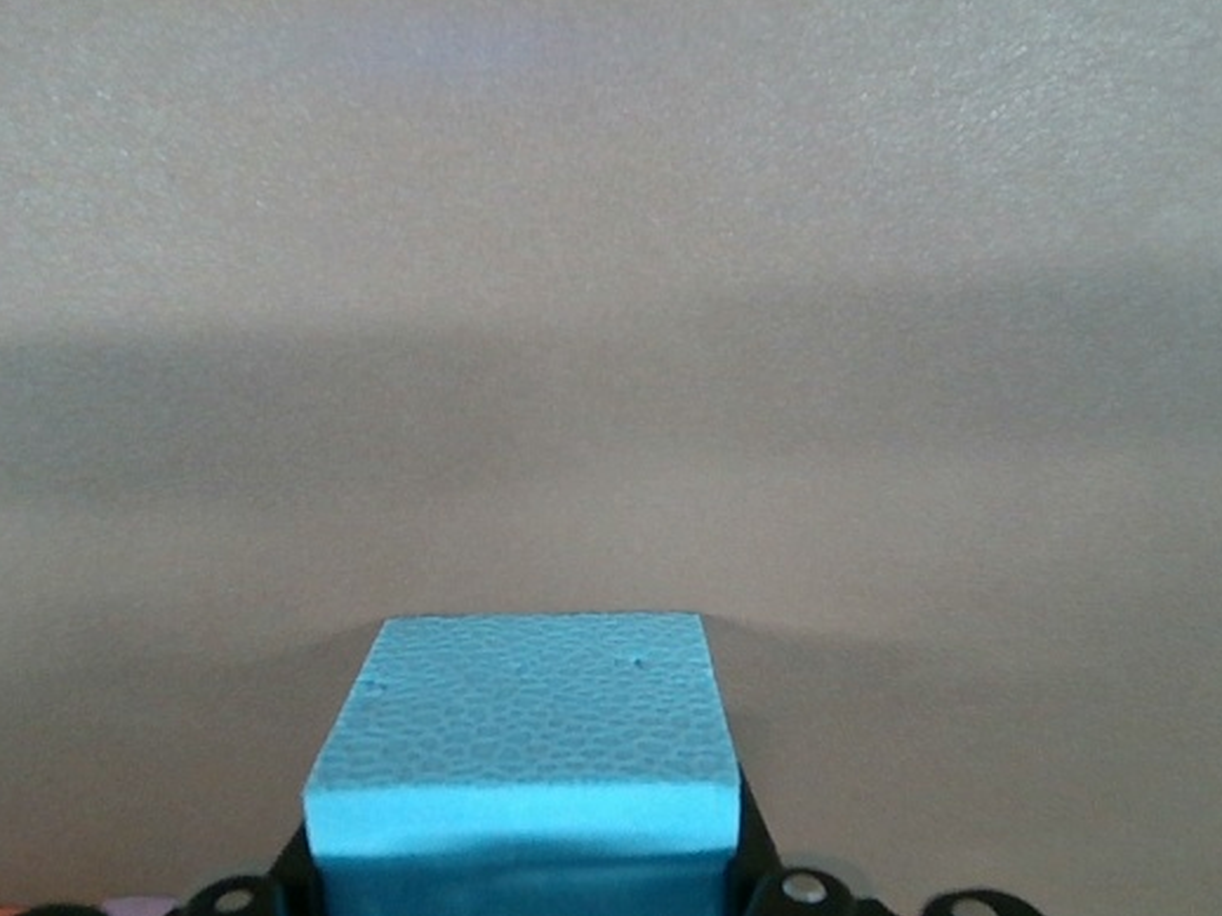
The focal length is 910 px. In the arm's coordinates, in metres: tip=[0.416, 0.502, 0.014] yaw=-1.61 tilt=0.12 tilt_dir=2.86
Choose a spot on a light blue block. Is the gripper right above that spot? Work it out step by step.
Light blue block: at (528, 731)
Spot straight below the gripper: (541, 797)
Error right in the image ~ 0.001 m
Error up in the image ~ 0.028 m
Image right, in the arm's axes = (cos(yaw), sin(yaw)) = (cos(-1.61), sin(-1.61)) = (-0.039, -0.999)
Image up, in the arm's axes = (-sin(yaw), cos(yaw)) = (0.999, -0.039)
Move = error right * image right + error up * image up = 0.001 * (-0.039, -0.999) + 0.028 * (0.999, -0.039) = (0.028, -0.002) m
Goal = tip + move = (0.416, 0.502) + (0.028, -0.002) = (0.444, 0.500) m
Distance to move = sqrt(0.028**2 + (-0.002)**2) = 0.028 m
Lined up (within 0.02 m)? 0.028 >= 0.02, so no
